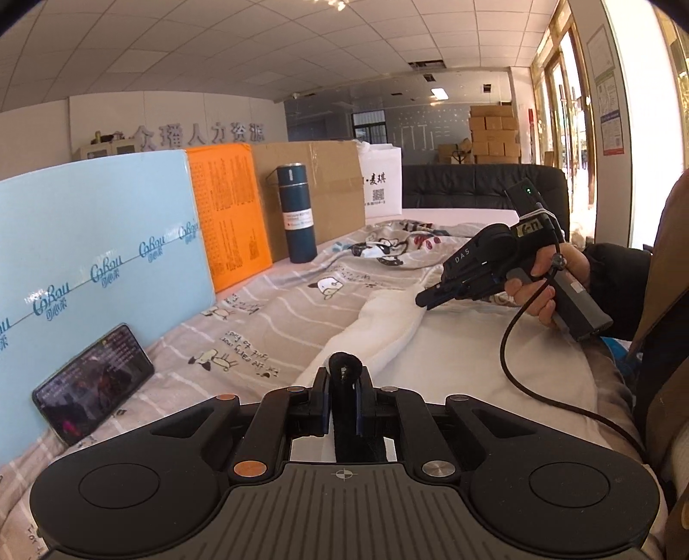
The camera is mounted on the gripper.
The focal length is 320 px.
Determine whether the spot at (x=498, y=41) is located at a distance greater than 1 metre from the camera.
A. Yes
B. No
A
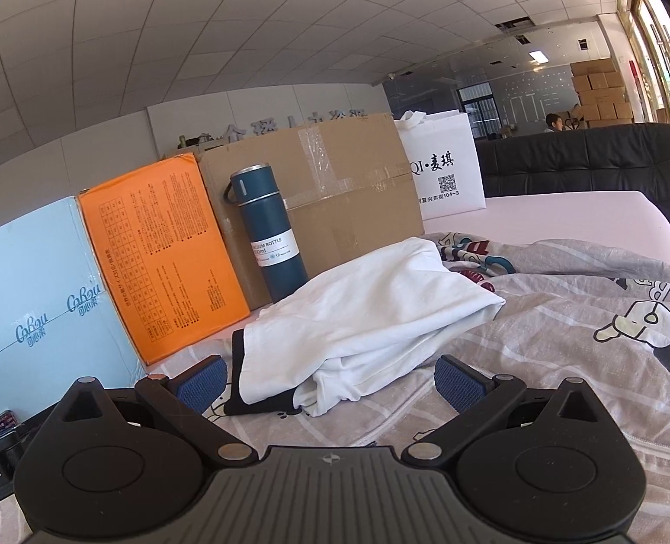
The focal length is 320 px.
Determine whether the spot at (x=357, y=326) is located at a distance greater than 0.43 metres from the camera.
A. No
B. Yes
A
